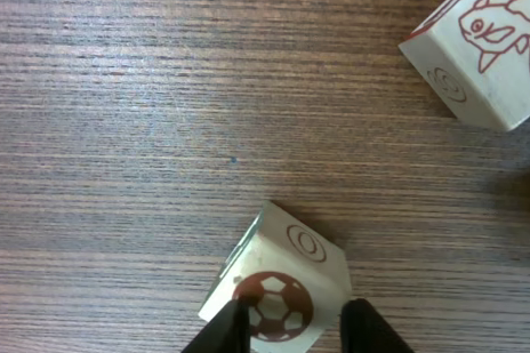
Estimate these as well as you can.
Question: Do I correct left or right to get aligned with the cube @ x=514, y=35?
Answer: Right.

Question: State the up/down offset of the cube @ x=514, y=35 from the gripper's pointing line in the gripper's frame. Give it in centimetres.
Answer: Up by 6.6 cm.

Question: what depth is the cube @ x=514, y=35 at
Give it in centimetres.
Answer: 8.0 cm.

